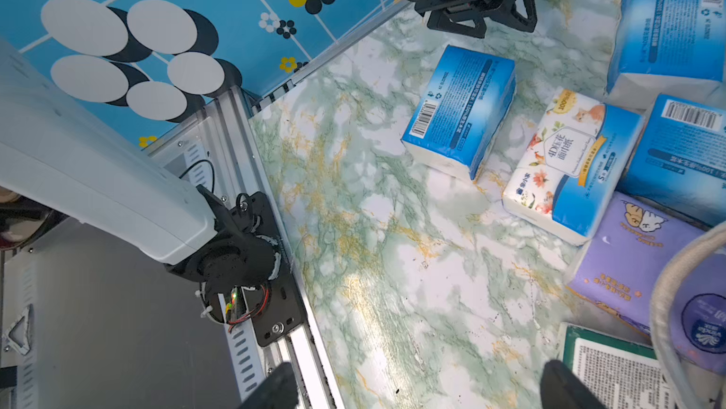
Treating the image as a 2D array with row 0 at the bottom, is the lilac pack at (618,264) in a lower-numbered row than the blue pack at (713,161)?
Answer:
yes
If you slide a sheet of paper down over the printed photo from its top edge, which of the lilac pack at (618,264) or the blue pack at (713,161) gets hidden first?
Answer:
the blue pack
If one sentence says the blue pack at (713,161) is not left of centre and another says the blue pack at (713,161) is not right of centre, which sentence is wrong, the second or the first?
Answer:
the second
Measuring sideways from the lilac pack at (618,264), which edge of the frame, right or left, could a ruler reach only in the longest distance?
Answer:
left
